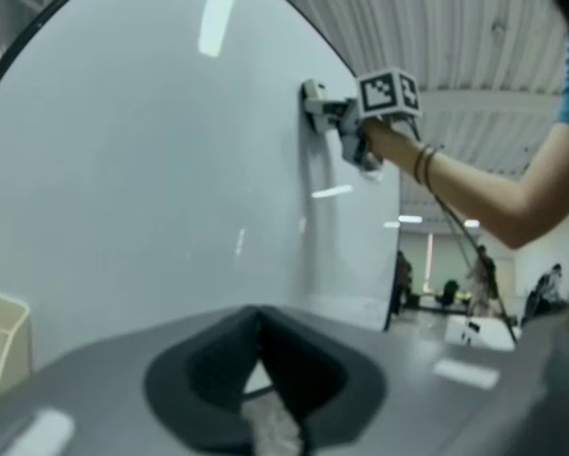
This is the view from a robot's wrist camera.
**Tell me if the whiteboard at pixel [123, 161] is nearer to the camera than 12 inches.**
Yes.

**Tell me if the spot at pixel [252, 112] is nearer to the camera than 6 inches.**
No.

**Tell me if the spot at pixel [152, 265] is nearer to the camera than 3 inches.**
No.

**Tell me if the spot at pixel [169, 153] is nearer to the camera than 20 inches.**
Yes.

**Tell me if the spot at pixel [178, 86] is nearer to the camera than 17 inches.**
Yes.

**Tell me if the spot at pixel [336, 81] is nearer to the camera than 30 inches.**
Yes.

